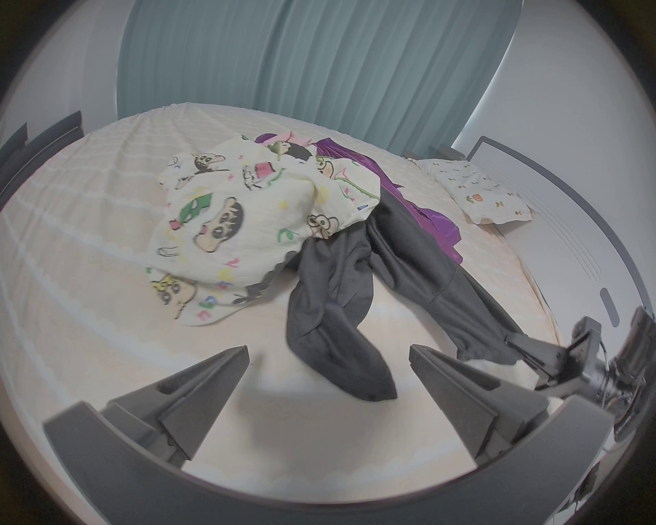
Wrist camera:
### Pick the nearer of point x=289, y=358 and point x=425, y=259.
point x=289, y=358

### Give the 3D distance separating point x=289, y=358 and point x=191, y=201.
around 0.175 metres

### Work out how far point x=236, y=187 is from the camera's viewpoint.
around 0.143 metres

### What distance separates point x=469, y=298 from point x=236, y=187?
around 0.261 metres

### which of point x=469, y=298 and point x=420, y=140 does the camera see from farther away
point x=420, y=140

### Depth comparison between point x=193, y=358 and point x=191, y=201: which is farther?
point x=191, y=201

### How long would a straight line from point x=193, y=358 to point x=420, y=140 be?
around 1.817 metres

